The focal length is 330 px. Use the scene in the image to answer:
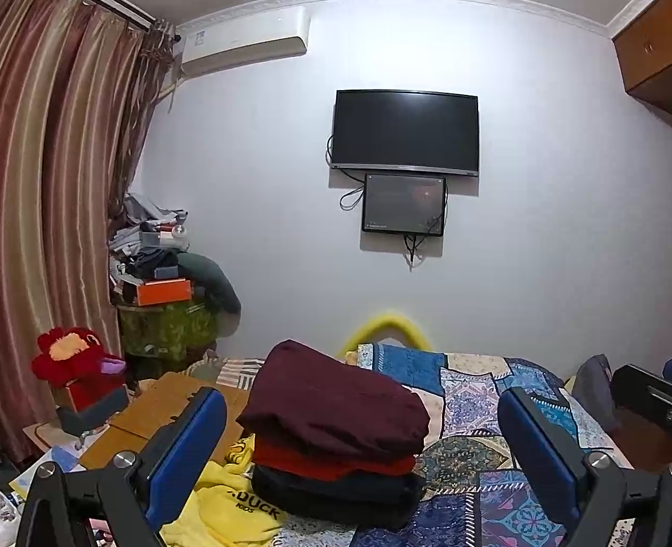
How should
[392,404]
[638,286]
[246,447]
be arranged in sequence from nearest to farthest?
[392,404] → [246,447] → [638,286]

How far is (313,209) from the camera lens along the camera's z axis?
167.1cm

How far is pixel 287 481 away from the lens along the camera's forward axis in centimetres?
42.3

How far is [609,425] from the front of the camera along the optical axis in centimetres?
109.3

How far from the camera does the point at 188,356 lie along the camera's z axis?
156.3cm

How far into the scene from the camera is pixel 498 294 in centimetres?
151.7

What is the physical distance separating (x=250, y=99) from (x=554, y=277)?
1950mm

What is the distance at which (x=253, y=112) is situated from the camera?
5.513 ft

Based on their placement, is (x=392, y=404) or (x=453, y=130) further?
(x=453, y=130)

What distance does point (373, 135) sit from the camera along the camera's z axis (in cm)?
149.6

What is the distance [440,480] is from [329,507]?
223 millimetres

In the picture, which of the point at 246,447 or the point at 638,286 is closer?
the point at 246,447

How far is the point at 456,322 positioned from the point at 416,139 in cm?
93.5

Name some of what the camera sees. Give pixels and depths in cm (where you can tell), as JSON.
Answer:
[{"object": "crumpled yellow garment", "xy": [224, 524], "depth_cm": 36.3}, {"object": "television", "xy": [406, 131], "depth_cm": 146.3}, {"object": "red plush toy", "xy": [76, 353]}, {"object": "cluttered green cabinet", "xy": [164, 326], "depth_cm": 141.8}]

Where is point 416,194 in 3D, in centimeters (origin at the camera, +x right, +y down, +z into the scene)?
(37.3, -37.3, 147.9)

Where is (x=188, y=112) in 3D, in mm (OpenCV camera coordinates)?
(-952, -1032, 1765)

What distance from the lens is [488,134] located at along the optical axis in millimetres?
1434

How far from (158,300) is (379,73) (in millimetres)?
1580
